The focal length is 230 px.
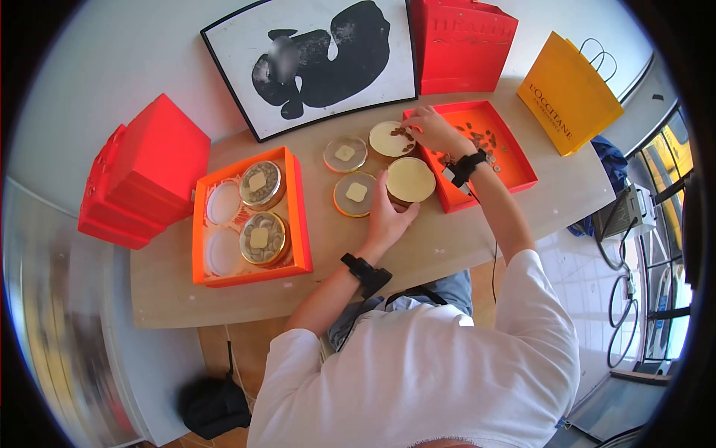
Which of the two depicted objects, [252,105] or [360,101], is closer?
[252,105]

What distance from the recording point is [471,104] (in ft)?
1.698

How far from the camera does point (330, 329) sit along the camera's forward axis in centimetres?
66.9

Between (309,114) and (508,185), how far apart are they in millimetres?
571

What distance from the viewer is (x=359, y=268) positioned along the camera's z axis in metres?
0.431

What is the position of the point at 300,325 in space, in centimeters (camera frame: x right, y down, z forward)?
(-9.9, 18.1, 40.8)

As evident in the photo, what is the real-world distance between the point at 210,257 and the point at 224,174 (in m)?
0.209

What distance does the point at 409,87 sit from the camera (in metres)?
0.540

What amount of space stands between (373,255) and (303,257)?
0.142 metres

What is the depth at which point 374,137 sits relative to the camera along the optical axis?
0.527m

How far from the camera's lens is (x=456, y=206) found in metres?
0.457

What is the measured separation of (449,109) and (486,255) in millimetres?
402

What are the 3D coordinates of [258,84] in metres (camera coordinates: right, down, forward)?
(-0.231, -0.366, 0.454)

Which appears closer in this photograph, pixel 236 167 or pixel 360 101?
pixel 236 167

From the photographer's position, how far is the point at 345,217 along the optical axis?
1.796 feet

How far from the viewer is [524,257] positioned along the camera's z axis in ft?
0.963

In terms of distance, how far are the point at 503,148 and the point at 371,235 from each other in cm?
46.3

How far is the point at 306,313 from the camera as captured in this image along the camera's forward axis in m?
0.413

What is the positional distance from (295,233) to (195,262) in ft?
0.884

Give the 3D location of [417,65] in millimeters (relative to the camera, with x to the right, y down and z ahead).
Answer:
(180, -452, 485)
